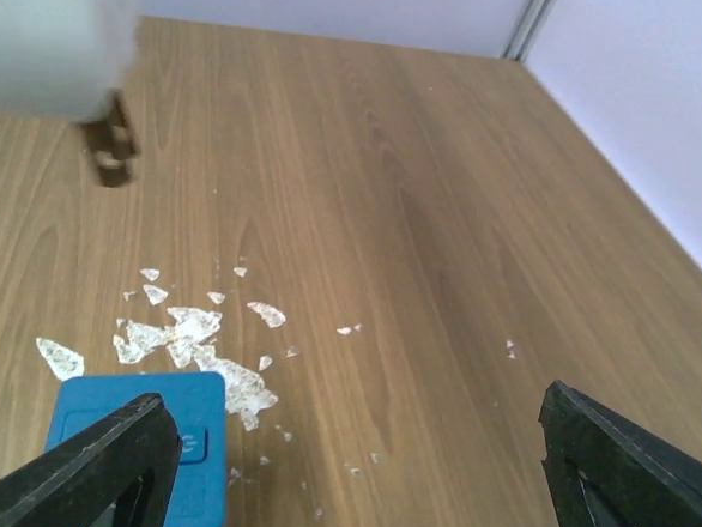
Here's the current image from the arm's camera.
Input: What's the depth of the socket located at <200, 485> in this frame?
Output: 0.161 m
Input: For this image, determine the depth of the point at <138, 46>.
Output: 0.485 m
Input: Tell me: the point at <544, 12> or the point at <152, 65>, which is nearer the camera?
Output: the point at <152, 65>
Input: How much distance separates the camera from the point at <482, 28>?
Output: 0.699 m
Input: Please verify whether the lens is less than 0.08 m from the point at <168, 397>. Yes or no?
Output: no
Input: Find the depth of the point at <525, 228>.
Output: 0.434 m
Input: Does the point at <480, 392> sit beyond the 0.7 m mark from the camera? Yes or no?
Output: no
